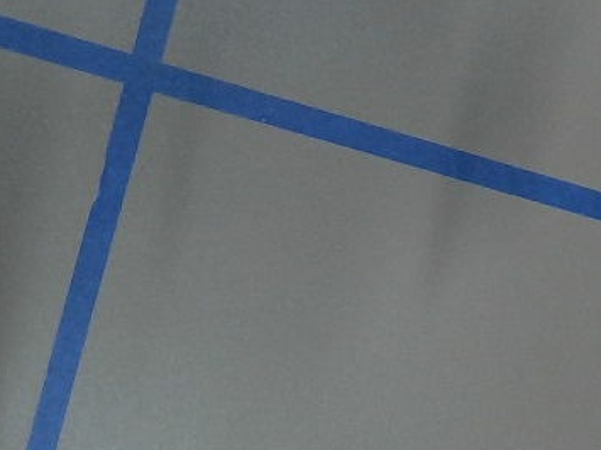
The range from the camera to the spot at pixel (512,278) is 29.3 cm.
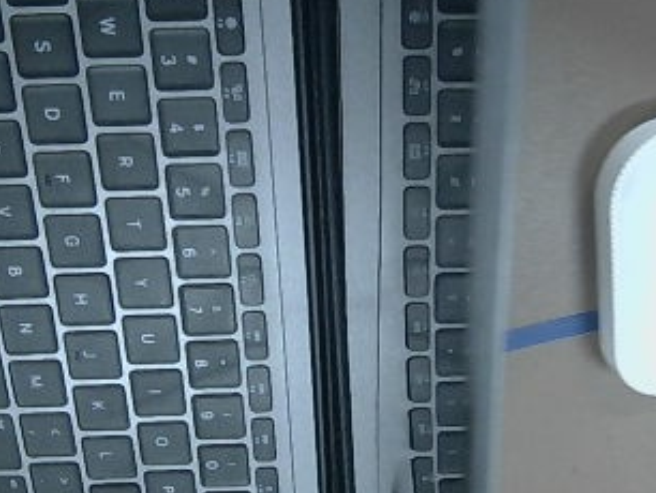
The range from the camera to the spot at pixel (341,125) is 31.8 cm.
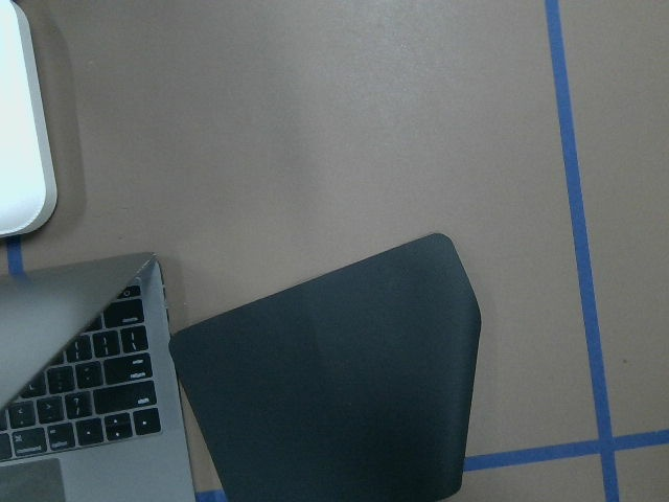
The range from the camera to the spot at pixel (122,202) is 33.4 cm.
